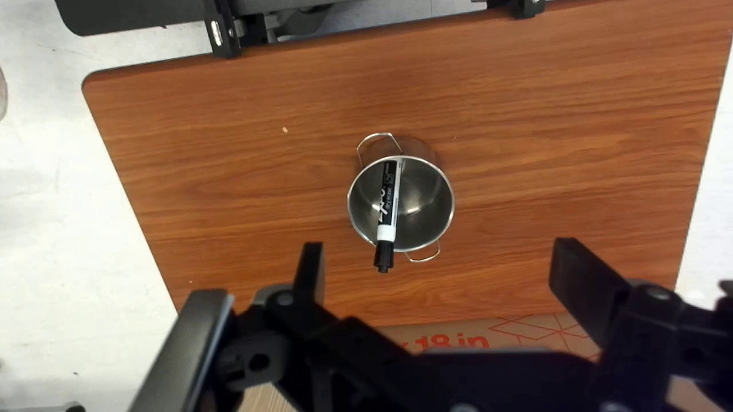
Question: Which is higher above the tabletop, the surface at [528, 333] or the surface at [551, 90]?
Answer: the surface at [528, 333]

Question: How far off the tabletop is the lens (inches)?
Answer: 15.8 inches

